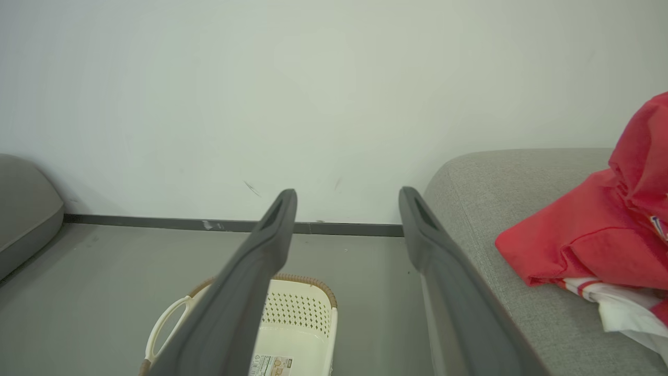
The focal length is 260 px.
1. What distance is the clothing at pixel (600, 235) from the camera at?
18.0 centimetres or so.
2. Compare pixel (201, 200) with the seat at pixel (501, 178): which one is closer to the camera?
The nearer one is the seat at pixel (501, 178).
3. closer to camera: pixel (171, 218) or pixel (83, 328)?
The closer one is pixel (83, 328).
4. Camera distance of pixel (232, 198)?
79.5 centimetres, roughly.
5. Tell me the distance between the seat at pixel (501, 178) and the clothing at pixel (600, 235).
19.6 centimetres or so.
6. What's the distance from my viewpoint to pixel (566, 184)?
That's 32.0 centimetres.
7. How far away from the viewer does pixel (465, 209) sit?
Estimated at 35.0 centimetres.
